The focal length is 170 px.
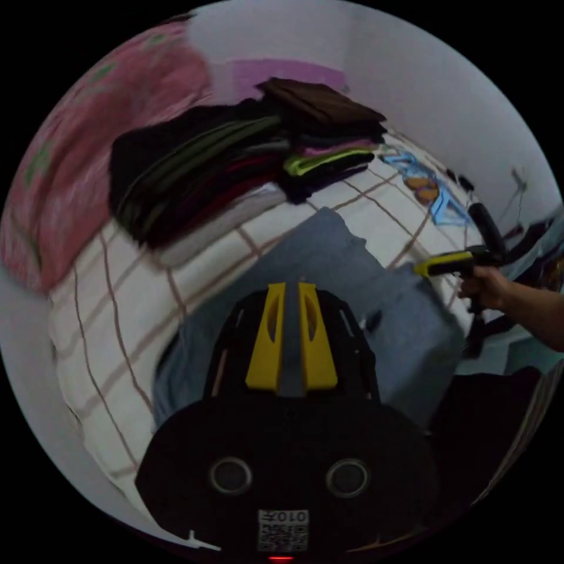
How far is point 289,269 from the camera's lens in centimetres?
34.7

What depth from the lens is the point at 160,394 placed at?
8.95 inches

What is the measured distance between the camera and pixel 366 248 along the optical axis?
1.305 feet

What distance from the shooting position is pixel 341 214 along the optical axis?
435mm

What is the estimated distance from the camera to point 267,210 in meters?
0.414

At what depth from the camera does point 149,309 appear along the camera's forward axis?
307mm

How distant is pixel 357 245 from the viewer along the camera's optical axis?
38.9 cm

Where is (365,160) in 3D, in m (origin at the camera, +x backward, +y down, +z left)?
(-0.388, -0.399, -0.250)

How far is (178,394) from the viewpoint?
0.233 meters

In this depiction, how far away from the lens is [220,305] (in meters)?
0.308
